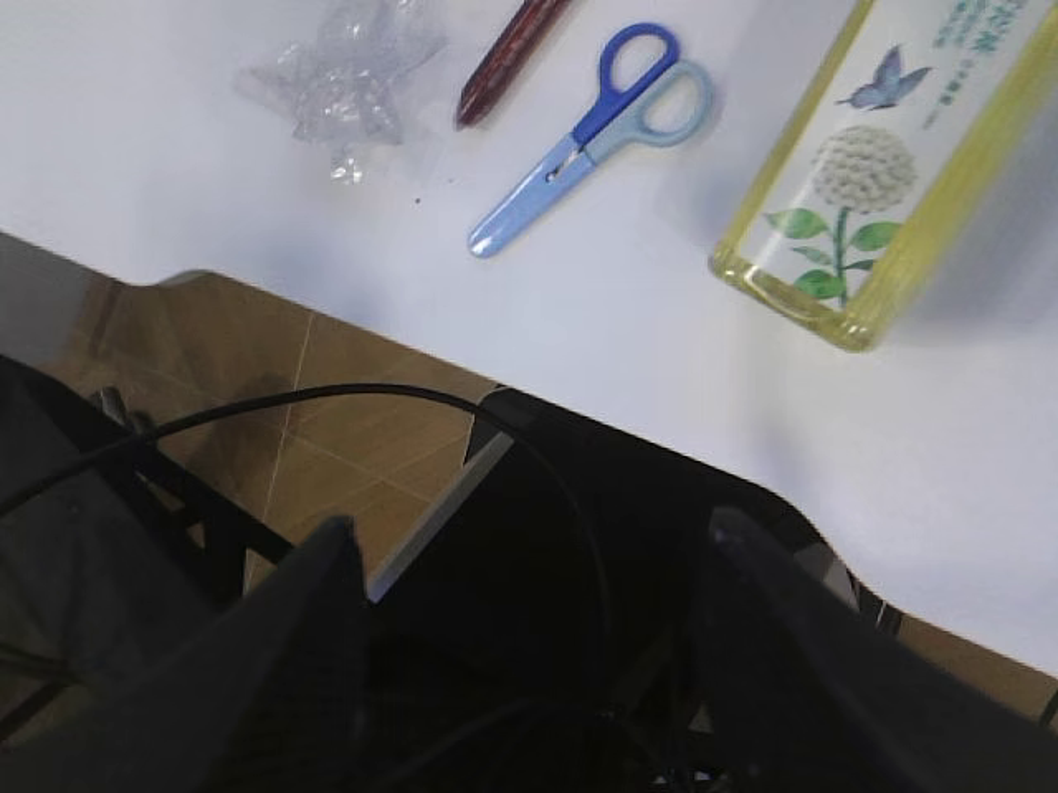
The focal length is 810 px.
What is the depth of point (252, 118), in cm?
41.9
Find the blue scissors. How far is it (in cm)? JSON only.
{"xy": [615, 124], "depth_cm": 32.8}
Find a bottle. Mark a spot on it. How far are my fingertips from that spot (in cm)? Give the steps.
Where the fingertips would meet: at (524, 535), depth ≈ 12.1 cm
Bottle: at (928, 90), depth ≈ 23.2 cm
Ahead = object depth − fingertip depth = 23.2 − 12.1 = 11.1 cm
Right of the fingertips ≈ 11.3 cm
Down from the fingertips ≈ -10.4 cm
Total distance = √(ahead² + right² + down²) = √(11.1² + 11.3² + (-10.4)²) = 18.9 cm
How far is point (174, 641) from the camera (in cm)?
50.3
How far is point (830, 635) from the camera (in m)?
0.083
